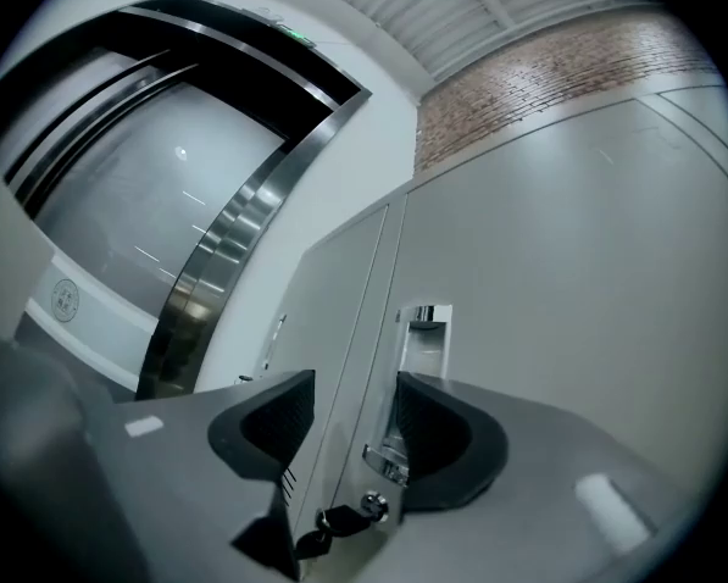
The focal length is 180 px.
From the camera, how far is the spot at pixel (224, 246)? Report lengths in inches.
13.6 inches
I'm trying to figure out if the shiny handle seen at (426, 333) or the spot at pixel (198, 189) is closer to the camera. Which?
the shiny handle seen at (426, 333)
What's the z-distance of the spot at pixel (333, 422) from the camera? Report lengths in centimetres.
12.9 centimetres
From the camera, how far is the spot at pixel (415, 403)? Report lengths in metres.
0.076 metres
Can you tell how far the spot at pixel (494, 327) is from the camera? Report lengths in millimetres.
81 millimetres
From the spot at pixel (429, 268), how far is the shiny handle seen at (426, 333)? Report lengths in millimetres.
47 millimetres
